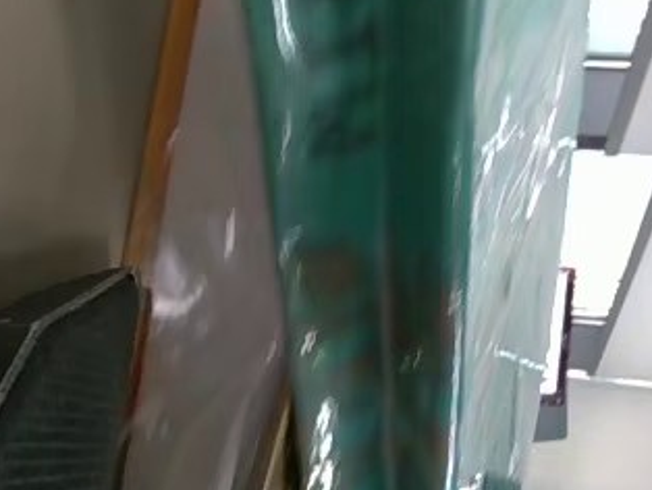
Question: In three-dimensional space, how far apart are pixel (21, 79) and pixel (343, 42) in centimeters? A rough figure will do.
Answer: about 4 cm

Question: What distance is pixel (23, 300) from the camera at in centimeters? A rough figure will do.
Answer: about 8 cm

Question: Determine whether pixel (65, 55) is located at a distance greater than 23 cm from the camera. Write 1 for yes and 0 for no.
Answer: 0

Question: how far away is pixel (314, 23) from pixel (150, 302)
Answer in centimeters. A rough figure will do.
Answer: about 6 cm

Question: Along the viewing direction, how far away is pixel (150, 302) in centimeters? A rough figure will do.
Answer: about 11 cm

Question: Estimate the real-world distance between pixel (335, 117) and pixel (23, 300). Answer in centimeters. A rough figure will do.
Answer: about 3 cm

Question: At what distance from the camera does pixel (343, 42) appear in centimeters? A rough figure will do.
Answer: about 7 cm

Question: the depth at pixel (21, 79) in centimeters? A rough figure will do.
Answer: about 9 cm

